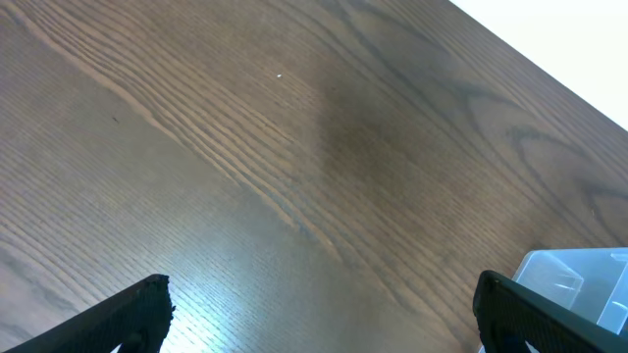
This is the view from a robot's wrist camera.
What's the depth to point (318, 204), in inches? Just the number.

14.1

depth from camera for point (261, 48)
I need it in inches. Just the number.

14.8

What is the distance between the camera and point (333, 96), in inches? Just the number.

15.0

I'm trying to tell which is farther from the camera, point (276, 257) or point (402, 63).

point (402, 63)

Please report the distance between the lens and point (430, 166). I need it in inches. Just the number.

15.1

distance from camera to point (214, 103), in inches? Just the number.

14.1

